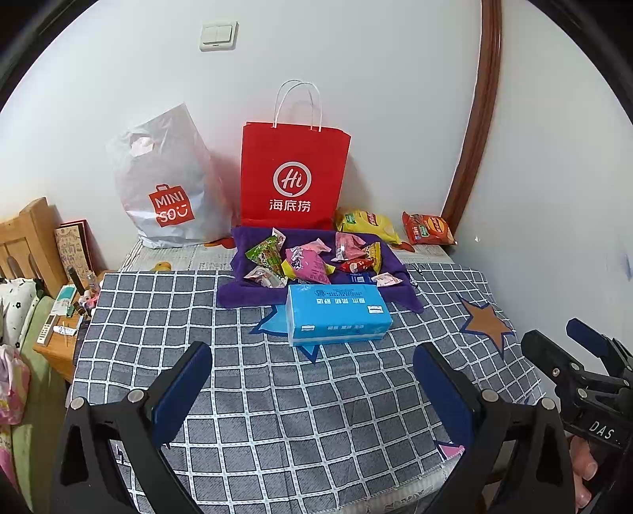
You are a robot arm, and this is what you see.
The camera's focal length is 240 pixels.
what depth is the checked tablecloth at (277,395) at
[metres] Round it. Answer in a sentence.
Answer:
Relative to the camera, the checked tablecloth at (277,395) sits at a depth of 0.29 m.
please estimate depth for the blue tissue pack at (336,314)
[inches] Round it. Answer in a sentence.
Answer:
Measured from the camera, the blue tissue pack at (336,314) is 14 in away.
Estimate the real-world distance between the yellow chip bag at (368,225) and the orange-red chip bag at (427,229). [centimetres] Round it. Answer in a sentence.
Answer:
The estimated distance from the orange-red chip bag at (427,229) to the yellow chip bag at (368,225) is 22 cm.
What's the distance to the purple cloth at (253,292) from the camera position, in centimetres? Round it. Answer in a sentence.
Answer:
The camera is separated from the purple cloth at (253,292) by 39 cm.
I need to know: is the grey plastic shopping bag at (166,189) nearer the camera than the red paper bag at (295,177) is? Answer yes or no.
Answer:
Yes.
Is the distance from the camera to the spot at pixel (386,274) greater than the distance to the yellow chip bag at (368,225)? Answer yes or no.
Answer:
No.
